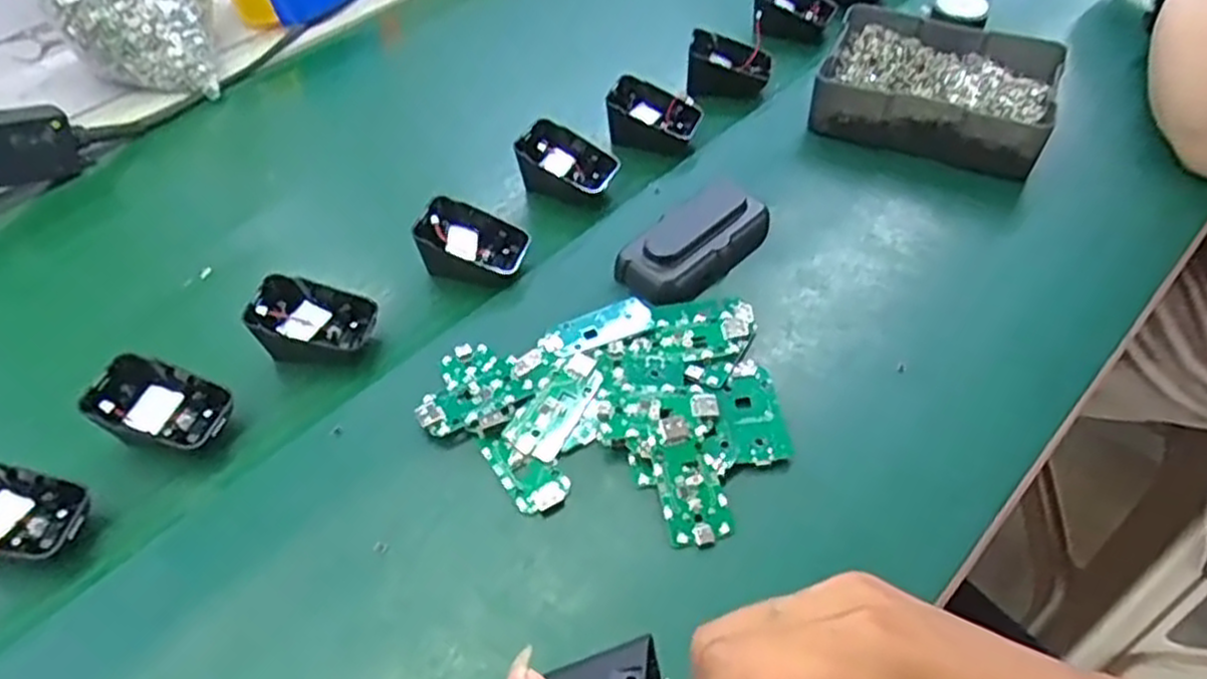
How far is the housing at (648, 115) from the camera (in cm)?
58.4
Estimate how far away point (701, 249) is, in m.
0.476
